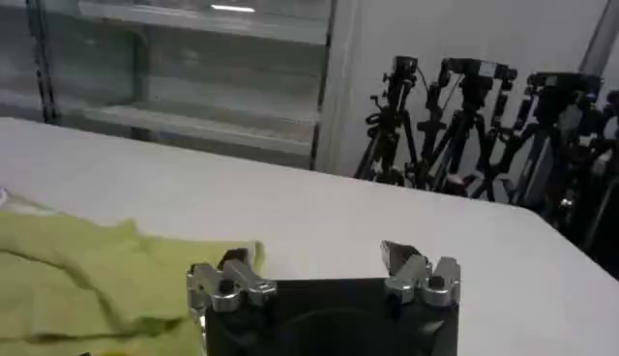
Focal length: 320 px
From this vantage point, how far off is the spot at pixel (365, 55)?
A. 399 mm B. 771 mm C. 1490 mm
C
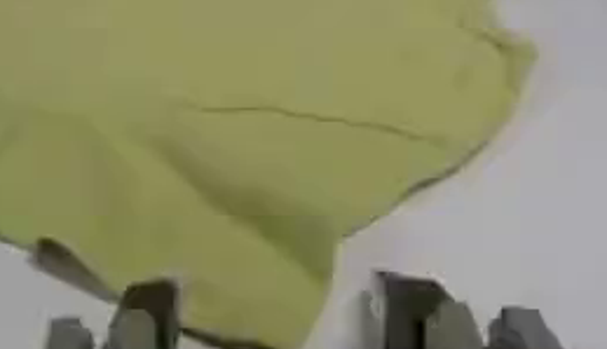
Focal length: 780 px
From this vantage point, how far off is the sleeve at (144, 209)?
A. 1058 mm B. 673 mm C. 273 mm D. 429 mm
C
